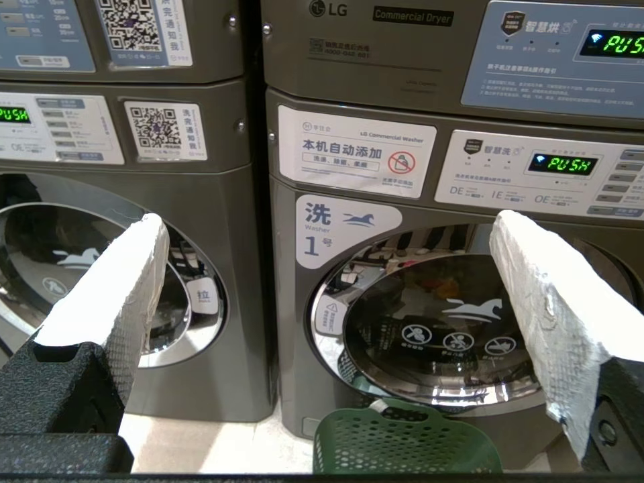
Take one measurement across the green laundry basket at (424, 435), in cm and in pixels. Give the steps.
Physical size ~ 35.9 cm
Edge pixels: (314, 437), (485, 435)
Size in pixels = sqrt((485 - 314)**2 + (437 - 435)**2) = 171 px
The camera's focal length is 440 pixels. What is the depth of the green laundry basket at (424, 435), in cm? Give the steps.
Distance = focal length * physical size / size in pixels = 440 * 35.9 / 171 = 92.4 cm
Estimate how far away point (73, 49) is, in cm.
51.7
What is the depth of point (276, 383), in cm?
116.5
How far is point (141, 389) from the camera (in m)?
1.126
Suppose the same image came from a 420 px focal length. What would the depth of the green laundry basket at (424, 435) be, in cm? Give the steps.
Distance = focal length * physical size / size in pixels = 420 * 35.9 / 171 = 88.2 cm
